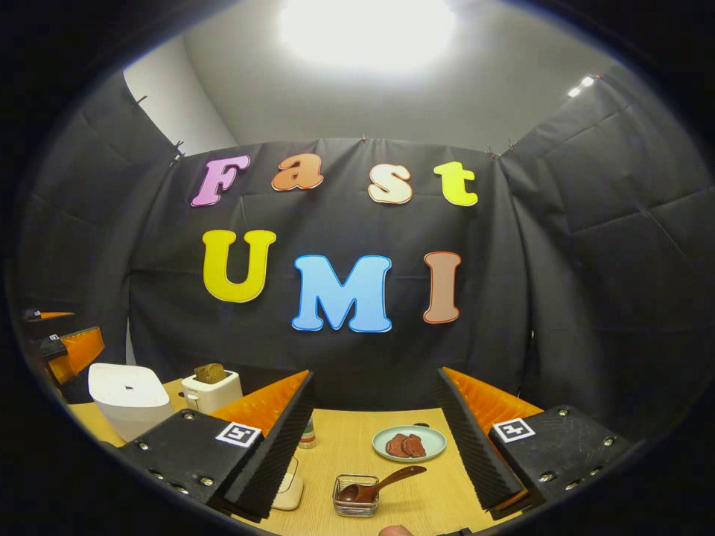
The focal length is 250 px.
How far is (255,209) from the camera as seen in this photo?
0.91 m

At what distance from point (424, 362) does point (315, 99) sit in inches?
92.48

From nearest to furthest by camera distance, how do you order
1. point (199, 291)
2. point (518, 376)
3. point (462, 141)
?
point (518, 376), point (199, 291), point (462, 141)

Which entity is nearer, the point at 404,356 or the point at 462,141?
the point at 404,356

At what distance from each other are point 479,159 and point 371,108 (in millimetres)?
1275

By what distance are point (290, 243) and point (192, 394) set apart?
69.5 centimetres

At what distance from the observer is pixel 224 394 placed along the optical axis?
0.54 metres

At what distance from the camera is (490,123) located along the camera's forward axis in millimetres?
1470

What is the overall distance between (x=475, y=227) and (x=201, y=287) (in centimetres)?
116.9

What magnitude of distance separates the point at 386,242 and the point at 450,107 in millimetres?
1663

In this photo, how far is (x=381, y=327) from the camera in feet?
2.66

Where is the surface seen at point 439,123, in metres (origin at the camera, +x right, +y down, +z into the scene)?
(0.697, -1.470, 1.661)

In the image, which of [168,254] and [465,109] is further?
[465,109]

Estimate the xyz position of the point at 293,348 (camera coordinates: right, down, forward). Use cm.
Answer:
(-23.6, 32.9, 79.8)

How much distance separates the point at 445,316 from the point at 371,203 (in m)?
0.57

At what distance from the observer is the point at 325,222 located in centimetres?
90.0

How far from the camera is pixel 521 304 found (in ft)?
2.48

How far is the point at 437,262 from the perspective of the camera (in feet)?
2.81

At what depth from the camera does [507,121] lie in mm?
1379

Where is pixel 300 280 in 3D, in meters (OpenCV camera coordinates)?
(-0.207, 0.050, 0.850)

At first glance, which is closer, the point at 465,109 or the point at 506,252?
the point at 506,252

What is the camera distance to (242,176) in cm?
94.0

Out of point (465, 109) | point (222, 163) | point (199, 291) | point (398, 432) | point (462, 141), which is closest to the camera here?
point (398, 432)
